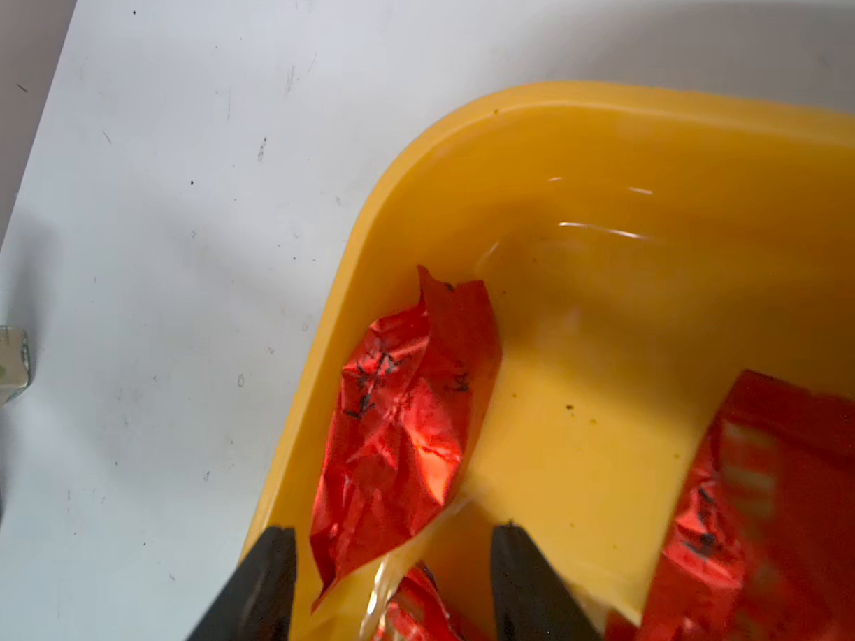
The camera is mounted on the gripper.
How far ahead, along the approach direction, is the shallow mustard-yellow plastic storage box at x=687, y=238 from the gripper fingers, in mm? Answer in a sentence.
The gripper's remaining advance to be level with the shallow mustard-yellow plastic storage box at x=687, y=238 is 72 mm.
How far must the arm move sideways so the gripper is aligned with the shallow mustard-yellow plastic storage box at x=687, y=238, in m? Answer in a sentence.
Centering the tool tip on the shallow mustard-yellow plastic storage box at x=687, y=238 calls for a sideways translation of 0.090 m to the right.
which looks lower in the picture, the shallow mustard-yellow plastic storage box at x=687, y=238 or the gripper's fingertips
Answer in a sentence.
In the picture, the gripper's fingertips appear lower than the shallow mustard-yellow plastic storage box at x=687, y=238.
